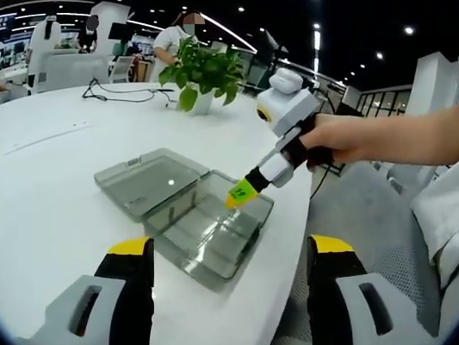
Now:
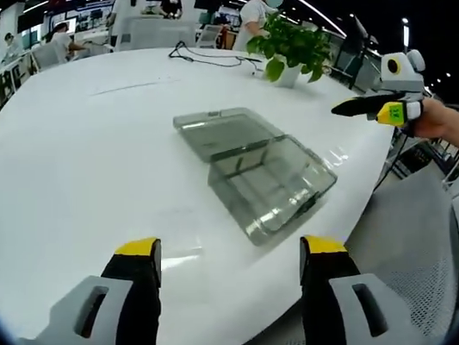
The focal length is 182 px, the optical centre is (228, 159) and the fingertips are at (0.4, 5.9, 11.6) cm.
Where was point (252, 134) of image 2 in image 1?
[179, 178]
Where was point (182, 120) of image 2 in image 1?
[103, 175]
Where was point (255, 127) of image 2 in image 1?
[179, 168]
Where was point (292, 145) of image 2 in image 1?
[220, 180]
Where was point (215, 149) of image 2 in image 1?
[144, 205]
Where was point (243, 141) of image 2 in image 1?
[172, 190]
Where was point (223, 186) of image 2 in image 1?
[162, 243]
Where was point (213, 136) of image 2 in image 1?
[138, 189]
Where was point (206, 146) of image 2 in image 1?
[133, 202]
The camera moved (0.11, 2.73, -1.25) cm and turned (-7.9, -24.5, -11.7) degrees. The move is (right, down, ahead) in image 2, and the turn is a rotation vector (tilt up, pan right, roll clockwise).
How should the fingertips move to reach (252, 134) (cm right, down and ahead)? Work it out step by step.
Same point in image 1: (179, 178)
Lens distortion: small
Corrected for the turn = (179, 178) rotated by (7.9, 24.5, 11.7) degrees = (258, 150)
Disparity in y = 150 - 134 = 16 px
Pixels from centre = 150 - 159 = -9 px
Depth = (focal length * move down - pixels from centre * move ahead) / disparity = (182 * 2.73 - (-9) * (-1.25)) / 16 = (496.86 - 11.25) / 16 = 485.61 / 16 = 30.4 cm
Right of the camera = (x - centre x) * depth / focal length = (252 - 228) * 30.4 / 182 = 4.0 cm
Down from the camera = (y - centre y) * depth / focal length = (134 - 159) * 30.4 / 182 = -4.2 cm
Offset = (right, down, depth) - fingertips = (4.0, -4.2, 30.4) - (0.4, 5.9, 11.6) = (3.6, -10.1, 18.8) cm
Is that point where the fingertips would close? no
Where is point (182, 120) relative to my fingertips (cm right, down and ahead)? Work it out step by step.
Same point in image 1: (103, 175)
Lens distortion: too large to triangulate
Depth: about 29.5 cm
Right of the camera: about -7.7 cm
Down from the camera: about -6.6 cm
Offset = (right, down, depth) - fingertips = (-7.7, -6.6, 29.5) - (0.4, 5.9, 11.6) = (-8.1, -12.5, 17.9) cm
Is that point where the fingertips would close? no
